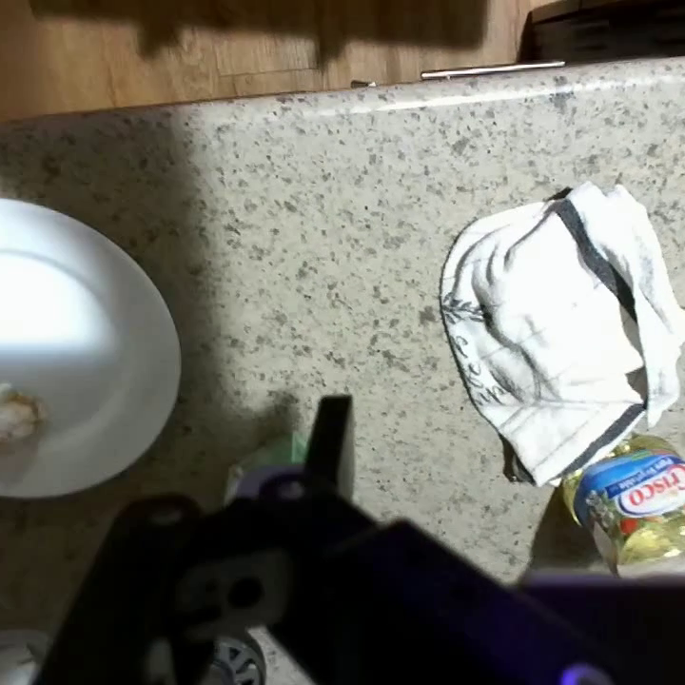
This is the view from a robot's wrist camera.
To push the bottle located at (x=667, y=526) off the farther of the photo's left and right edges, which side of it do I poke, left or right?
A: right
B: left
A
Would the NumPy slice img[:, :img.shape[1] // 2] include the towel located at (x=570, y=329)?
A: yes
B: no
B
